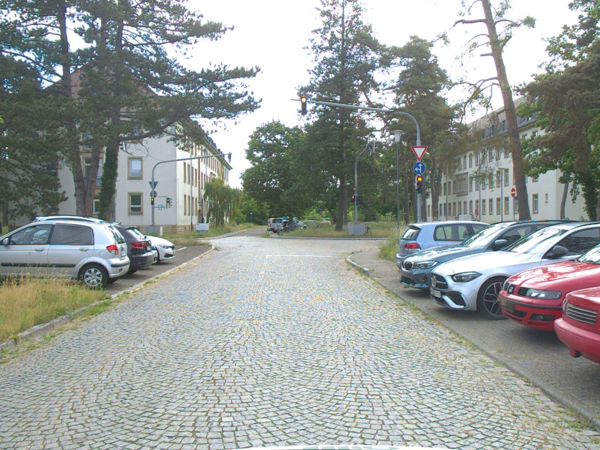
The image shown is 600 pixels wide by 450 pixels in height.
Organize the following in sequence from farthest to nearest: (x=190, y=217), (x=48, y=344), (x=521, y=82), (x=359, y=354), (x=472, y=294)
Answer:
(x=190, y=217) > (x=521, y=82) > (x=472, y=294) > (x=48, y=344) > (x=359, y=354)

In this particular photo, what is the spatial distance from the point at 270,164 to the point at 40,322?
2402 inches

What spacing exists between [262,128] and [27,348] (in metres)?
66.0

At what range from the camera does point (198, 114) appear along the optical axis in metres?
31.6

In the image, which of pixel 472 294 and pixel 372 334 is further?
pixel 472 294

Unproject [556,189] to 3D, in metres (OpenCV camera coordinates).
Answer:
(27.45, -3.61, 63.95)

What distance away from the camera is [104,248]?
1398 centimetres

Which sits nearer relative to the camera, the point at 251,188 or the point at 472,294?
the point at 472,294

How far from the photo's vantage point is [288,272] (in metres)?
18.2

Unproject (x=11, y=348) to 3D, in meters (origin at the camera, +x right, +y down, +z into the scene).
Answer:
(-3.70, 1.51, 7.89)

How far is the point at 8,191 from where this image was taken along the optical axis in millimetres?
53452

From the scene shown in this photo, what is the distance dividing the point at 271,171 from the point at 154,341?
62.1m

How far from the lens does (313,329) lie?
28.1ft

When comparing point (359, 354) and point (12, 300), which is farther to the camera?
point (12, 300)

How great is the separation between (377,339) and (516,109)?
3643 cm

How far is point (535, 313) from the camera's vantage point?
7.55m

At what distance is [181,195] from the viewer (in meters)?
65.0

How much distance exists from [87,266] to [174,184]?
49345 mm

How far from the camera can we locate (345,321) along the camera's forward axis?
9.19 metres

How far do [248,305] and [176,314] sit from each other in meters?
1.36

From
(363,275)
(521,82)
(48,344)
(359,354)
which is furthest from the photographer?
(363,275)

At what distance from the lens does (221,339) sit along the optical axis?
25.5ft

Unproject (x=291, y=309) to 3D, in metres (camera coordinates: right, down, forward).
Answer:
(-0.14, 1.37, 10.38)
